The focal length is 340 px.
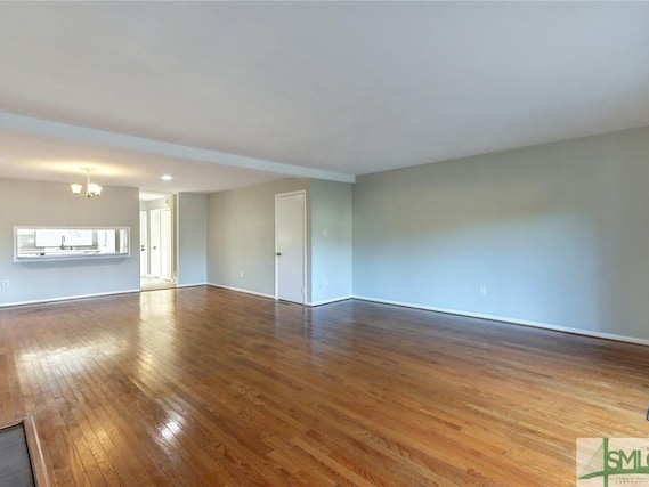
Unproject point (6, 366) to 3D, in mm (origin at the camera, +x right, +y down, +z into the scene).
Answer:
(-3039, 1177, 3326)

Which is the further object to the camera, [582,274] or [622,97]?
[582,274]

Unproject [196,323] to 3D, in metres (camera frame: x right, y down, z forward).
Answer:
(-1.82, 1.14, 4.94)

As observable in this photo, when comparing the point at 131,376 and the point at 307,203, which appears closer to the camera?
the point at 131,376

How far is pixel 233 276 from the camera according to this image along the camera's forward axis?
312 inches

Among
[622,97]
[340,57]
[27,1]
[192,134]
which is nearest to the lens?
[27,1]

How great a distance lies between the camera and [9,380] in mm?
3020

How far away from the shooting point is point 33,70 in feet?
7.79

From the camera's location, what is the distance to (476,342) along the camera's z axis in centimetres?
399

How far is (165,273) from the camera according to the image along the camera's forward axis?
9.67 m

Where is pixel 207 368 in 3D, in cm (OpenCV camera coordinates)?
(-111, 118, 327)

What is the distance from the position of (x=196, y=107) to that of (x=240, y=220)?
186 inches

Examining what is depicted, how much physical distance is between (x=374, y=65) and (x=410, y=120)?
1233mm

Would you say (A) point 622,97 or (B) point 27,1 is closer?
(B) point 27,1

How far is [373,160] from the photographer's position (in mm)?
5284

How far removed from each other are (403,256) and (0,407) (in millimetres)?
5118

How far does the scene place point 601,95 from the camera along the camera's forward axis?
289cm

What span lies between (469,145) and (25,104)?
468cm

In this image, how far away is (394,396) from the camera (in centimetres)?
270

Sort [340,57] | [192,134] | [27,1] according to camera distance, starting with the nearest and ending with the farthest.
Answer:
[27,1]
[340,57]
[192,134]

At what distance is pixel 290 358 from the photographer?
11.6 feet

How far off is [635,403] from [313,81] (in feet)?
11.2

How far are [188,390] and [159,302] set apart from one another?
411cm
